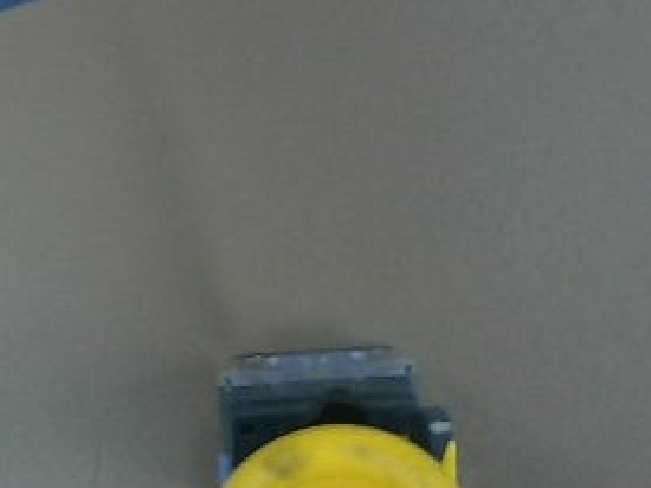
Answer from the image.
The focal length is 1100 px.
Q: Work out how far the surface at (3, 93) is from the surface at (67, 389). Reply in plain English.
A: Looks like 61 mm.
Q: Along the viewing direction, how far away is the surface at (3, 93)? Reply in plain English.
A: 214 mm.
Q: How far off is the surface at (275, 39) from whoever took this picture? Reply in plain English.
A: The depth is 215 mm.
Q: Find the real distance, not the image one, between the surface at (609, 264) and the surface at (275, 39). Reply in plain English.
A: Straight line: 80 mm.
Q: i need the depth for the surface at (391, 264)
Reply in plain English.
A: About 221 mm.
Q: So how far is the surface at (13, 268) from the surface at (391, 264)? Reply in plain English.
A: About 76 mm, straight-line.
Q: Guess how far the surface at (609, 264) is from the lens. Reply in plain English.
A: Its depth is about 223 mm.
